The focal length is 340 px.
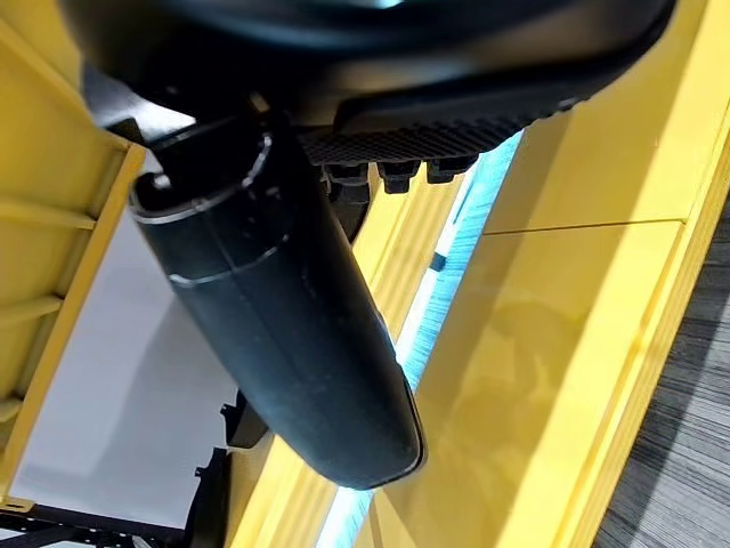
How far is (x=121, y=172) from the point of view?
0.584 meters

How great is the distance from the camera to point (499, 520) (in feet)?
1.608

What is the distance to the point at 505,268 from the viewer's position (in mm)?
712

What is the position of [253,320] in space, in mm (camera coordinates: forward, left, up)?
(65, 21, -7)

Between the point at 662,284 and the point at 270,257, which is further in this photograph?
the point at 662,284

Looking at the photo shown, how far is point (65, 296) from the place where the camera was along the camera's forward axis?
0.591 metres

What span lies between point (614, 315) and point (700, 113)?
1.047 ft

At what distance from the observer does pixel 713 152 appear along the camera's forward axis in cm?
45.3

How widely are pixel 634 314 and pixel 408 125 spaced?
0.520 meters

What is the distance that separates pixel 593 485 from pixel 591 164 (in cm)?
52.6

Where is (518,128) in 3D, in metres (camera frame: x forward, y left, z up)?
(0.066, -0.029, 0.030)

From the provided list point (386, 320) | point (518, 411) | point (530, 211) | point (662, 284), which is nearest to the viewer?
point (386, 320)

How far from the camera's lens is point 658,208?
18.88 inches

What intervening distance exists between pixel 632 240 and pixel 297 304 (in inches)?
23.05

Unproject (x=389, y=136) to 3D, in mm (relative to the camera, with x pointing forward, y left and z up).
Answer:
(69, -5, 29)

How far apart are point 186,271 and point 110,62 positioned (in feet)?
0.105

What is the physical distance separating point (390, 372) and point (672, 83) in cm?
75.7

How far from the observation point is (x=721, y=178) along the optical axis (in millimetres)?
446

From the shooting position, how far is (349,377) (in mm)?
72

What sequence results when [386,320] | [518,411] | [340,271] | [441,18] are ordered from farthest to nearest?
[518,411], [386,320], [340,271], [441,18]

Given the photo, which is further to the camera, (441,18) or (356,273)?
(356,273)

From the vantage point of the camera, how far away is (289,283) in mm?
63

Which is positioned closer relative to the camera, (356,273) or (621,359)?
(356,273)
